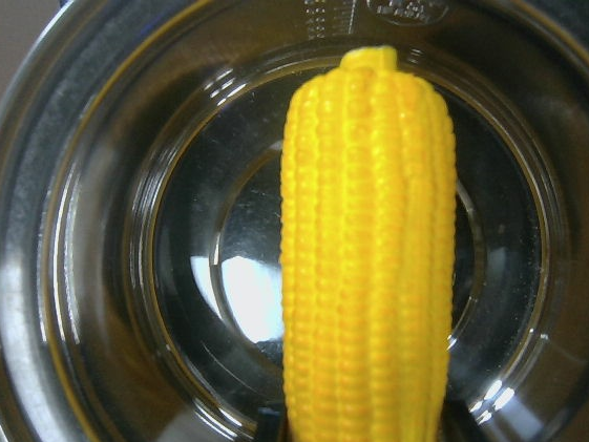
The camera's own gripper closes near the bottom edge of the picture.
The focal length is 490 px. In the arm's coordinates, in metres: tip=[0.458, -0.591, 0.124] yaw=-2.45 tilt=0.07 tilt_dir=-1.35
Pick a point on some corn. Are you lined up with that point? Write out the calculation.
Corn: pixel (369, 172)
Going straight down, the gripper lands at: (363, 429)
Gap right in the image ≈ 0.000 m
Gap up in the image ≈ 0.082 m
Image right, in the arm's axes = (cos(yaw), sin(yaw)) = (cos(-2.45), sin(-2.45)) = (-0.770, -0.638)
Image up, in the arm's axes = (-sin(yaw), cos(yaw)) = (0.638, -0.770)
Move = gap right × image right + gap up × image up = 0.000 × (-0.770, -0.638) + 0.082 × (0.638, -0.770) = (0.052, -0.063) m
Goal = tip + move = (0.458, -0.591) + (0.052, -0.063) = (0.510, -0.654) m
Distance to move = √(0.052² + (-0.063)²) = 0.082 m
Lined up (within 0.02 m)? 0.082 ≥ 0.02, so no
